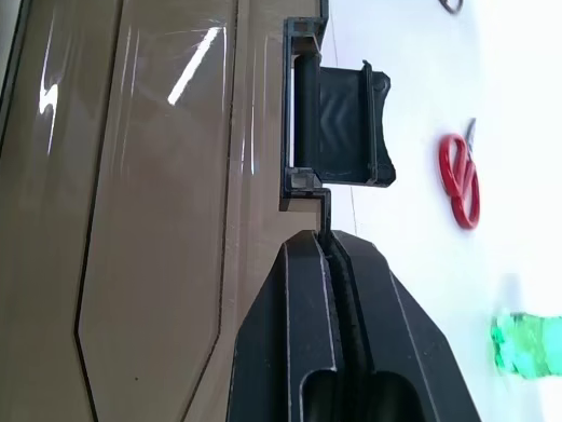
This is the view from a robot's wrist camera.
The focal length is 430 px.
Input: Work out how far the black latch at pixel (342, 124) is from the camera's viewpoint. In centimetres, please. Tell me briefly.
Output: The camera sees the black latch at pixel (342, 124) at a depth of 11.4 centimetres.
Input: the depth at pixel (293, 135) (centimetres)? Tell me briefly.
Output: Seen from the camera, pixel (293, 135) lies at a depth of 11.1 centimetres.
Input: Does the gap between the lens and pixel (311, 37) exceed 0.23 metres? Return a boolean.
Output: False
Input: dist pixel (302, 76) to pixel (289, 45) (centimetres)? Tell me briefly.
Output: In the real scene, pixel (302, 76) and pixel (289, 45) are separated by 1.0 centimetres, point to point.
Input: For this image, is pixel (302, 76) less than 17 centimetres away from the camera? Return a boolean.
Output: True
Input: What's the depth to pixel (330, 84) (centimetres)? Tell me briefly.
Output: Pixel (330, 84) sits 11.7 centimetres from the camera.
